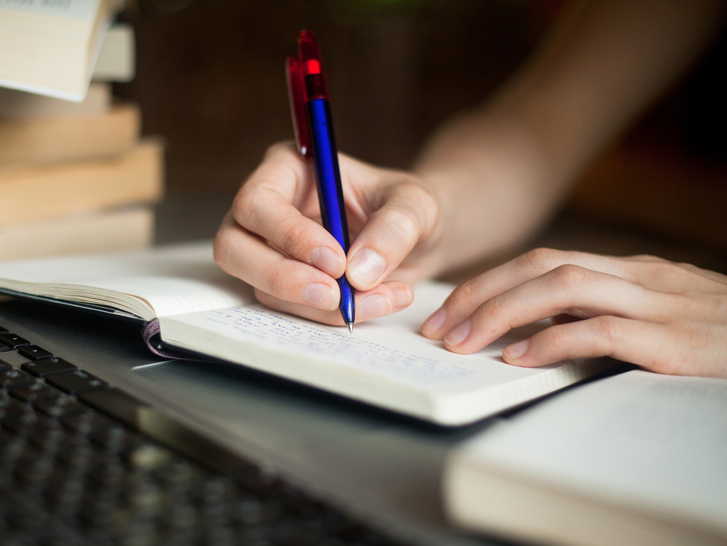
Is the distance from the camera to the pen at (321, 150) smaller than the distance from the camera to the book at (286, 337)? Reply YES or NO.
NO
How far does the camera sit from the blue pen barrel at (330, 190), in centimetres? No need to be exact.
41 cm
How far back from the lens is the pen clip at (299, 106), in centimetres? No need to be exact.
46 cm
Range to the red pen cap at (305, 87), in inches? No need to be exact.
18 in
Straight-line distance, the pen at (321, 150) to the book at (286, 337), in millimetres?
99 mm
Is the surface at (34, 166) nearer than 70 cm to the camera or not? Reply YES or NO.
YES
